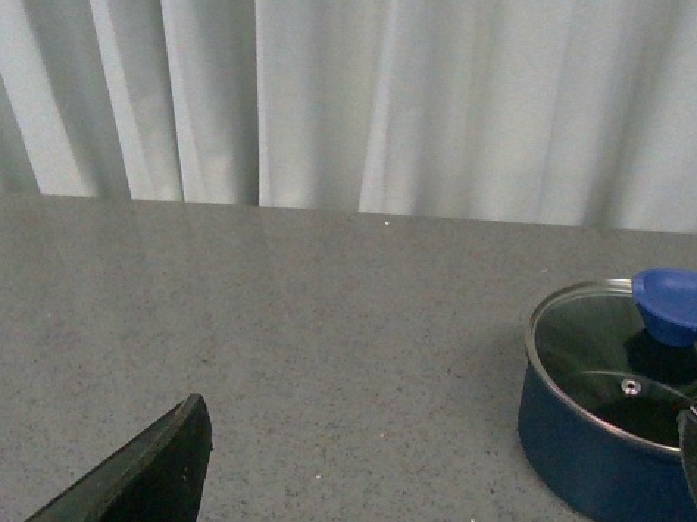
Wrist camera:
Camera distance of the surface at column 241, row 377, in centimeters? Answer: 47.8 cm
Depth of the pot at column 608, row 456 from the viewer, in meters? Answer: 0.312 m
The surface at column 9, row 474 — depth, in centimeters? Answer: 39.5 cm
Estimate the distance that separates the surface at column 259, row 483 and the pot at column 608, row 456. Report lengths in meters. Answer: 0.217 m
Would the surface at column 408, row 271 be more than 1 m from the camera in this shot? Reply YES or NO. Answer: NO
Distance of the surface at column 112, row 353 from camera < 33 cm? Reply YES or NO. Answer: NO
